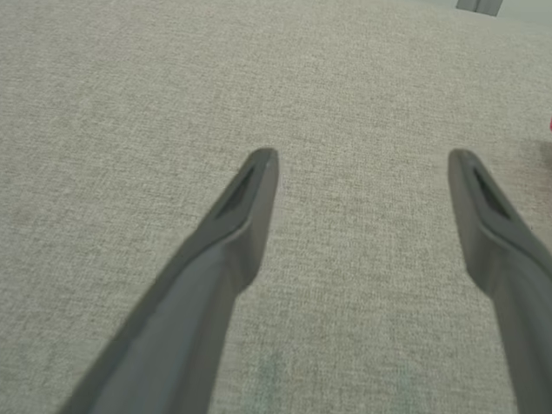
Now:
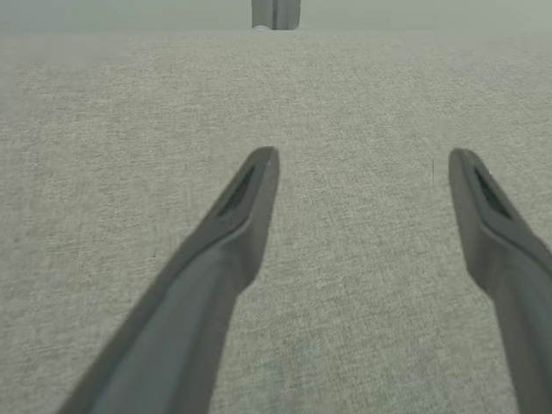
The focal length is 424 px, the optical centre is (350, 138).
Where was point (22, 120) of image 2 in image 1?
[352, 33]
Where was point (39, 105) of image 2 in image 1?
[360, 27]
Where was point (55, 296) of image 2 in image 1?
[399, 134]
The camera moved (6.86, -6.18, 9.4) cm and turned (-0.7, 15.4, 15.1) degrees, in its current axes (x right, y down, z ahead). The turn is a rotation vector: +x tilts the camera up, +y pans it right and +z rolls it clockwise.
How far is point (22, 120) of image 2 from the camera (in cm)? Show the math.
Same point in image 1: (352, 33)
Lens distortion: too large to triangulate
Depth ~ 22.1 cm
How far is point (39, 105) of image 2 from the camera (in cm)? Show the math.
Same point in image 1: (360, 27)
Lens distortion: too large to triangulate
Depth ~ 23.3 cm
